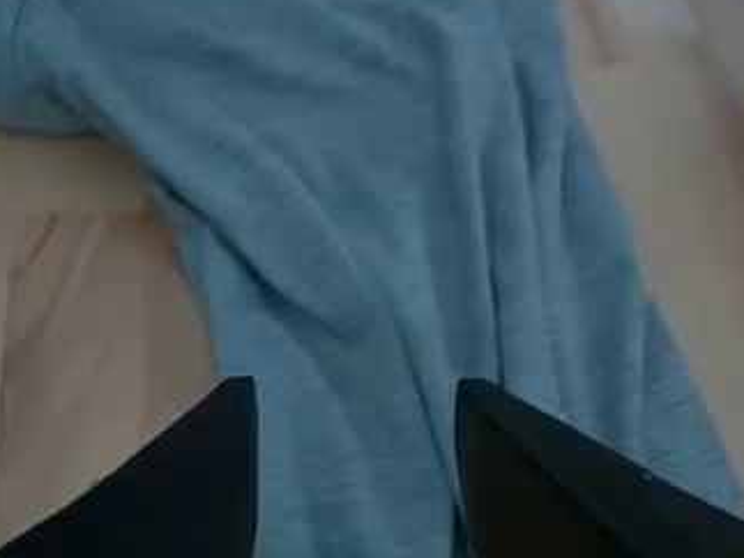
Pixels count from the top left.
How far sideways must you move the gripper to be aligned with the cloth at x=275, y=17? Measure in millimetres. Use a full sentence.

Laterally, the cloth lies away from the gripper tips by 17 millimeters to the left.

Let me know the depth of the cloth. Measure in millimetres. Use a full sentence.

From the viewpoint of this photo, the cloth is 331 millimeters away.

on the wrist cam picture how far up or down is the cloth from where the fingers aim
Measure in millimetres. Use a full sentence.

From the hand camera's perspective, the cloth is offset from the gripper centerline by 48 millimeters up.

